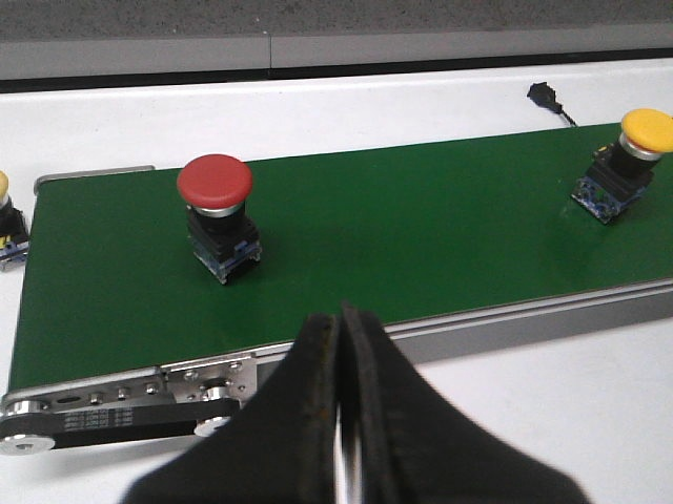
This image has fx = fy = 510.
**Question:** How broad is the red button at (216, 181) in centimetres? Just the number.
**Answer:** 3.7

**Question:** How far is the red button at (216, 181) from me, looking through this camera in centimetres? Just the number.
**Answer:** 26.3

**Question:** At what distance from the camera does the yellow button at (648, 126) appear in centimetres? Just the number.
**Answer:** 32.0

